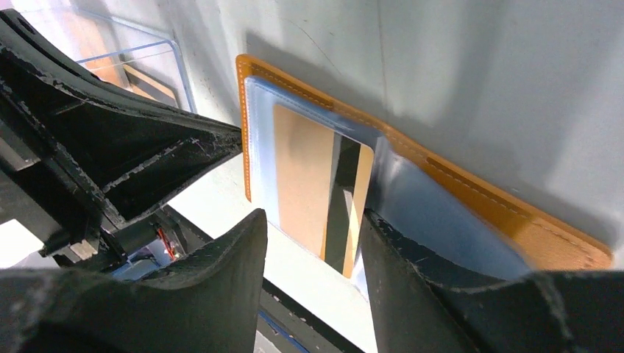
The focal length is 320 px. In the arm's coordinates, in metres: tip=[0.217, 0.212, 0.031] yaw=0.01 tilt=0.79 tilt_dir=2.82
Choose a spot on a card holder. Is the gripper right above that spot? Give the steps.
Card holder: at (558, 246)
Spot straight below the gripper: (323, 206)
Gap right in the picture: about 0.085 m
Gap up in the picture: about 0.028 m (measured parallel to the ground, though from here the point appears below the landing spot)
Picture right, in the arm's axes = (cos(yaw), sin(yaw)) = (cos(0.01), sin(0.01)) = (1.000, 0.010)
Picture up, in the arm's axes = (-sin(yaw), cos(yaw)) = (-0.010, 1.000)
Move = gap right * picture right + gap up * picture up = 0.085 * (1.000, 0.010) + 0.028 * (-0.010, 1.000) = (0.085, 0.029) m
Goal = tip + move = (0.217, 0.212) + (0.085, 0.029) = (0.302, 0.241) m
Distance to move = sqrt(0.085^2 + 0.029^2) = 0.090 m
Lined up (within 0.02 m)? 0.090 >= 0.02, so no
